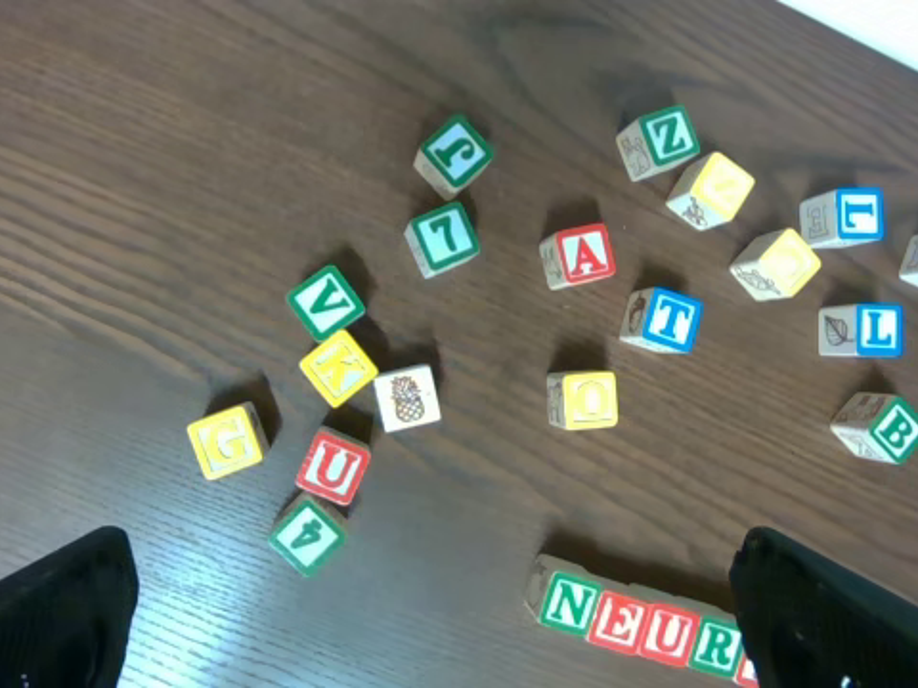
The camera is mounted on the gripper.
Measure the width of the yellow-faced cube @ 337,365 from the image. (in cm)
2.9 cm
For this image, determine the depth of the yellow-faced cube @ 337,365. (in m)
0.320 m
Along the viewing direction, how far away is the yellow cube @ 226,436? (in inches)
12.3 in
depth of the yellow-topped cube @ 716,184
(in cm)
35.0 cm
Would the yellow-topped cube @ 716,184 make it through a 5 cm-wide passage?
Yep
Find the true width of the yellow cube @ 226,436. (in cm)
3.5 cm
